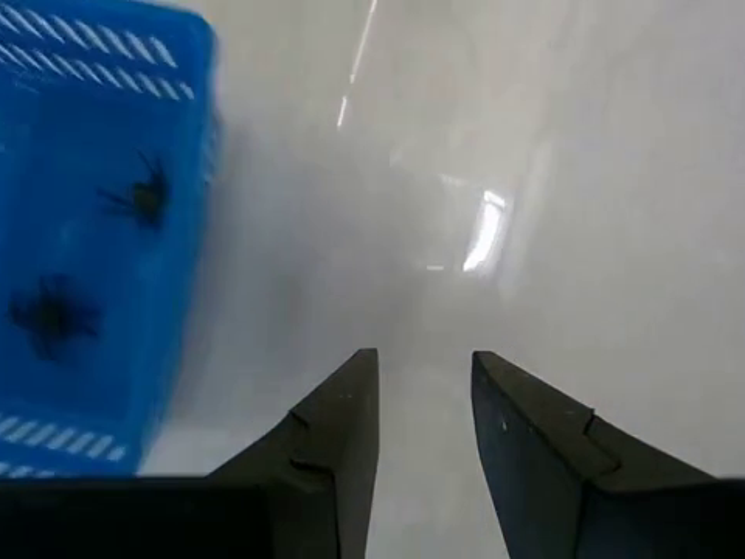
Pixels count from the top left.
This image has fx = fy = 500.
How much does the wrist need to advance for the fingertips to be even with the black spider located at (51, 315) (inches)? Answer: Close to 3 in.
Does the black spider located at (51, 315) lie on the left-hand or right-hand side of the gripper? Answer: I'm going with left.
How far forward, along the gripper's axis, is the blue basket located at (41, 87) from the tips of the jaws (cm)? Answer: Around 10 cm to go.
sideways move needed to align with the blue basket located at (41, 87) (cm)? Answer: Something like 14 cm to the left.
